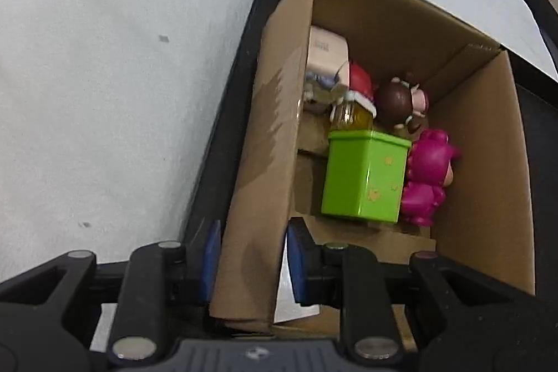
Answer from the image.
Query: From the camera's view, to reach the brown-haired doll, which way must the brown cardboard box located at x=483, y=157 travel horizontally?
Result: left
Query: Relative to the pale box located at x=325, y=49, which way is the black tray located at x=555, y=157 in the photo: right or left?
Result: right
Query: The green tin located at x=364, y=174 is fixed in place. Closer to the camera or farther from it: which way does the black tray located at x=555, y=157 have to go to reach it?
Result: closer
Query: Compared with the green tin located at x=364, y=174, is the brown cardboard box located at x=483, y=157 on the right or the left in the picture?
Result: right
